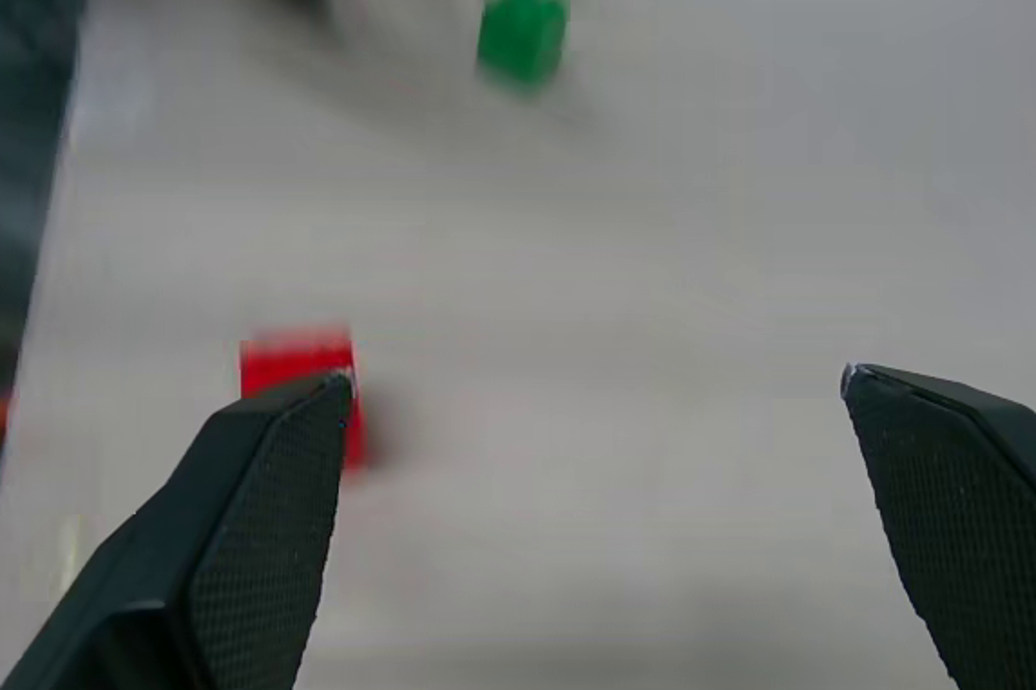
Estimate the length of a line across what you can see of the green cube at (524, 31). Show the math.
True size ≈ 3.7 cm
Edge pixels: (483, 24), (561, 39)
Size in the image = √((561 − 483)² + (39 − 24)²) = 79 px
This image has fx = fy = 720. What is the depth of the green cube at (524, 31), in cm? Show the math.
Depth = focal length × true size ÷ size in the image = 720 × 3.7 ÷ 79 = 33.7 cm
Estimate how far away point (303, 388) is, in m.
0.087
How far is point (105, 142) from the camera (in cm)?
27.2
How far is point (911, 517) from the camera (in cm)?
8.3
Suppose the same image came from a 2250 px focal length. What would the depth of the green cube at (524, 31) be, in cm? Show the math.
Depth = focal length × true size ÷ size in the image = 2250 × 3.7 ÷ 79 = 105.4 cm
